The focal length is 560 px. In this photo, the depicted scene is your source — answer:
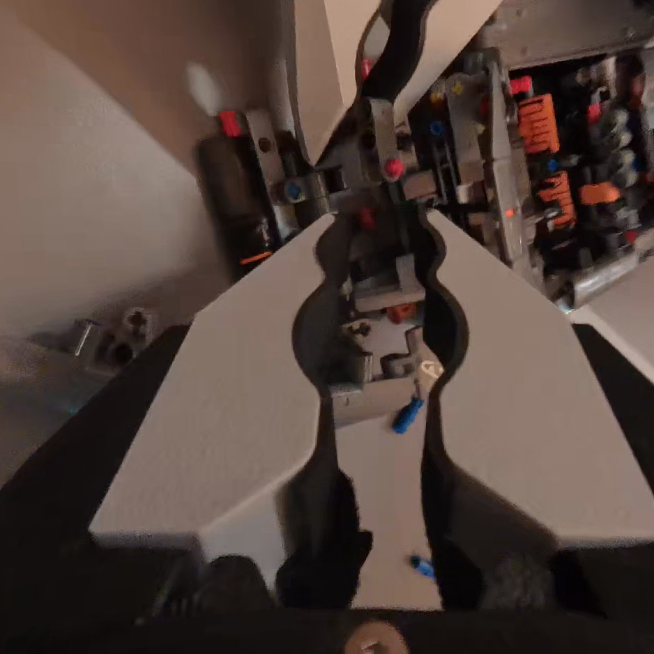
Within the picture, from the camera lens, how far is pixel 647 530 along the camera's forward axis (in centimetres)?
6.3

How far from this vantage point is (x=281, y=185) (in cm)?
17.4

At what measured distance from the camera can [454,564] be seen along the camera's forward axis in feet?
0.77

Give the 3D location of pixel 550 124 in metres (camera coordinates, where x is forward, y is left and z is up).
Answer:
(0.218, -0.094, 0.086)

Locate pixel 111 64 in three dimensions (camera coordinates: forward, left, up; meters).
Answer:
(0.155, 0.058, 0.073)

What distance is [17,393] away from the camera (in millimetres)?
151

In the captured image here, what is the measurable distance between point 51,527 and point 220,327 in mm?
37

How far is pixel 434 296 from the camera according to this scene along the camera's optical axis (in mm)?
102

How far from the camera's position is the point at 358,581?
20.4 cm

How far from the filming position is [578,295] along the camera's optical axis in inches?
8.61

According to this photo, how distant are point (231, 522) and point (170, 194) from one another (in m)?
0.12

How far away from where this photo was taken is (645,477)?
68mm

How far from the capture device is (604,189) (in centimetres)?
21.6

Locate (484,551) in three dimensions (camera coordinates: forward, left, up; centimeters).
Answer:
(7.3, -2.1, -2.8)
